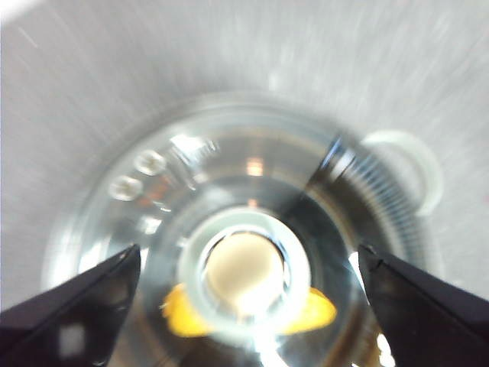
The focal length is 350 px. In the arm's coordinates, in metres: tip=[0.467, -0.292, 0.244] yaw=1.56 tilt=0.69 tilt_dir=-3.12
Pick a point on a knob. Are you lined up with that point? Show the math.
Knob: pixel (244, 266)
Spot straight below the gripper: (252, 264)
Error right in the image ≈ -0.003 m
Error up in the image ≈ -0.001 m
Image right, in the arm's axes = (cos(yaw), sin(yaw)) = (cos(1.56), sin(1.56)) = (0.011, 1.000)
Image up, in the arm's axes = (-sin(yaw), cos(yaw)) = (-1.000, 0.011)
Move = error right × image right + error up × image up = -0.003 × (0.011, 1.000) + (-0.001) × (-1.000, 0.011) = (0.001, -0.003) m
Target = tip + move = (0.467, -0.292) + (0.001, -0.003) = (0.468, -0.295) m
Length of the move = √(0.001² + (-0.003)²) = 0.003 m
Lined up (within 0.02 m)? 0.003 < 0.02, so yes
